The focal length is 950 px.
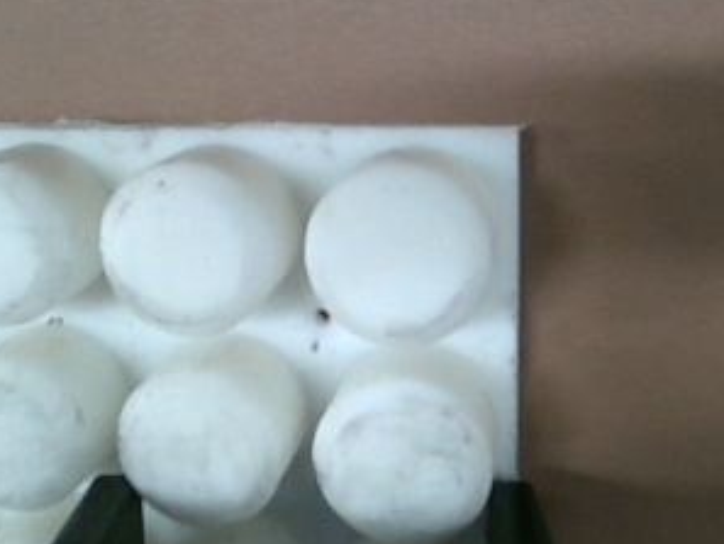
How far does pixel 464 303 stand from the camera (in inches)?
5.19

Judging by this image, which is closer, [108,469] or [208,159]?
[208,159]

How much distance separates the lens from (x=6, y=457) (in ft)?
0.493

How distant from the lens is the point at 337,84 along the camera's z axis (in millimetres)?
152

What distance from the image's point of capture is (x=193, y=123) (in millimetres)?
155

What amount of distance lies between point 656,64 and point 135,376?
9.8 centimetres

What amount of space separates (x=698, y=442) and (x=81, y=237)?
0.337ft

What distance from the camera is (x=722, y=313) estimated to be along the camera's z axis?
0.146 metres

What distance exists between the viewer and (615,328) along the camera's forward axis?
15.1 cm

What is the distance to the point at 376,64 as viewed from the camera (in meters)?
0.150

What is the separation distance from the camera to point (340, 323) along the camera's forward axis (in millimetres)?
137

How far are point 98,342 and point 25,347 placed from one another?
0.038ft

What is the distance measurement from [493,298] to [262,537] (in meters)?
0.054

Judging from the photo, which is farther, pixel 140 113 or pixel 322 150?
pixel 140 113

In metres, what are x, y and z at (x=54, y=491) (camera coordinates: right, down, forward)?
(-0.049, 0.034, 0.154)

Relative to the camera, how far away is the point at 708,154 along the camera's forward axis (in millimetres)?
140

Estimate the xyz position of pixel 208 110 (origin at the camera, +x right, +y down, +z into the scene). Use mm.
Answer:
(-26, -28, 160)

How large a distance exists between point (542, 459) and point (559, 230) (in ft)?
0.130

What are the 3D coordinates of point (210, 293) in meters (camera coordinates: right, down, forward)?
(-0.022, 0.003, 0.136)

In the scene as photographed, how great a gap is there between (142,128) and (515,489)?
0.268 feet
